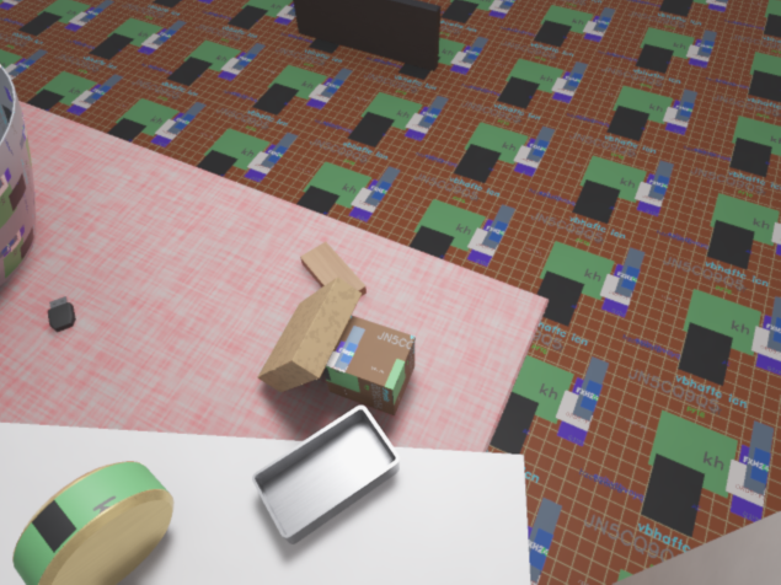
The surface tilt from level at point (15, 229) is 66°.
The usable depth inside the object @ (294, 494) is 21 millimetres.
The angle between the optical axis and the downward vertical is 33°.
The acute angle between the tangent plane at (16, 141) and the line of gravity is 16°.
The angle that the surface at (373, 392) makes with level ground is 90°.
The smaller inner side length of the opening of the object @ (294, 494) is 45 millimetres.
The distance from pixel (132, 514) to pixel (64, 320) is 216 millimetres.
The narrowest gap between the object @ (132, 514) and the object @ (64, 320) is 167 millimetres.
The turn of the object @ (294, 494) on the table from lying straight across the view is 34°.
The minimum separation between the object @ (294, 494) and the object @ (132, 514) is 49 millimetres.
